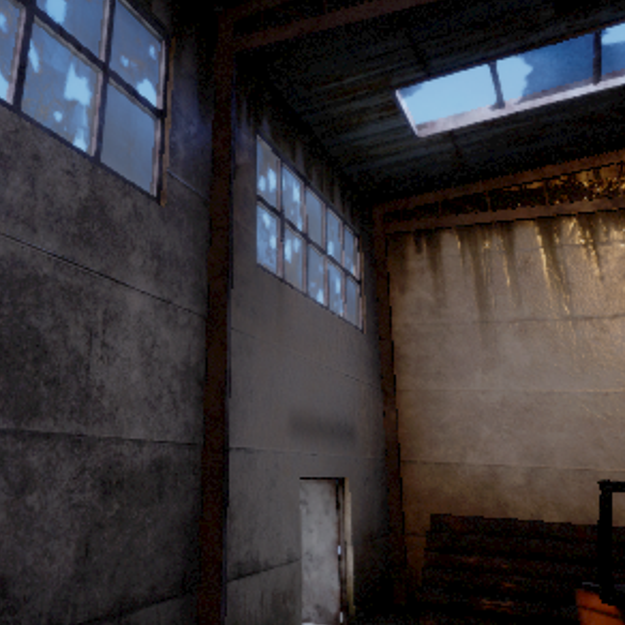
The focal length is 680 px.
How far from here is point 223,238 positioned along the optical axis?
25.6 ft

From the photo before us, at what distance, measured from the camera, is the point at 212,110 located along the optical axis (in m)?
8.15

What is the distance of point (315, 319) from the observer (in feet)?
37.2

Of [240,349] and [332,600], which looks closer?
[240,349]

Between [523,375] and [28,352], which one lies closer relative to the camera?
[28,352]

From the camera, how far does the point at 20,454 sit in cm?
476

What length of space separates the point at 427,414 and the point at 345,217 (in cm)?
431

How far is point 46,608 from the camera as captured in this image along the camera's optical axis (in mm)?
5000

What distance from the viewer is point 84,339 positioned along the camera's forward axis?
5508mm

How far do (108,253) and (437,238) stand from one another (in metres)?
10.7

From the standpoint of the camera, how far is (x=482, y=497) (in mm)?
14428

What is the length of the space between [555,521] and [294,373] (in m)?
6.40

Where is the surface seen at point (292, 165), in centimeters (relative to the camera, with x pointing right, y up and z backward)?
(-36, 241, -1105)

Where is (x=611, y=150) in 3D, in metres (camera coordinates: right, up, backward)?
(5.71, 3.31, -14.54)

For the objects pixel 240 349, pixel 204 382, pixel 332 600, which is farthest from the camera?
pixel 332 600

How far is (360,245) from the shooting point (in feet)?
48.3

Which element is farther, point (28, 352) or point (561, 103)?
point (561, 103)

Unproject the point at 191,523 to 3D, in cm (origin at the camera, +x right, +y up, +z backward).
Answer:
(-125, -203, -710)

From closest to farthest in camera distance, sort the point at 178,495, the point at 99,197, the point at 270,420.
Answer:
the point at 99,197
the point at 178,495
the point at 270,420

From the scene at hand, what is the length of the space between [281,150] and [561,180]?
22.6 ft

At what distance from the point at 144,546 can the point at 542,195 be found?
38.0 ft

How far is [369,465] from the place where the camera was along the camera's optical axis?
44.7 ft

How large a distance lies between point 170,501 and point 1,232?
10.7 feet
